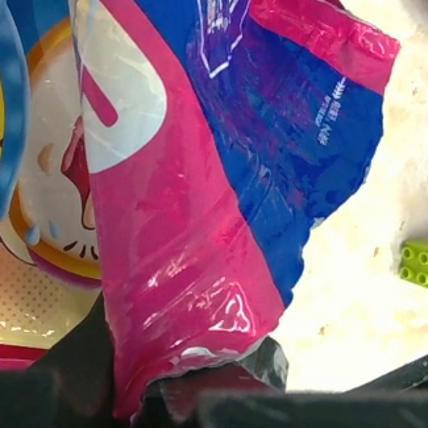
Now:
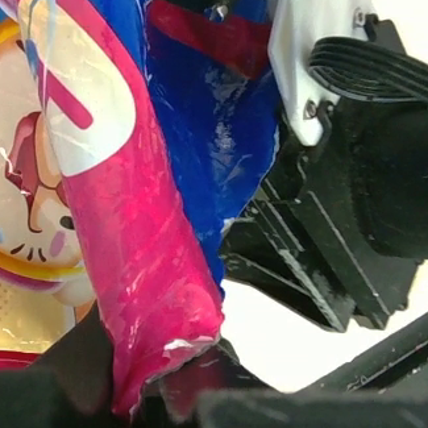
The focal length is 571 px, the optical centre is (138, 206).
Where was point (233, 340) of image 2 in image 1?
hidden
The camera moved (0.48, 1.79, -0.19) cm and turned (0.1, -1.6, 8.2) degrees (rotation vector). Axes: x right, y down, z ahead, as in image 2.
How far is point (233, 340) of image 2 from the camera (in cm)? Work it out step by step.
Match in image 1: hidden, so can't triangulate
Depth: about 39.4 cm
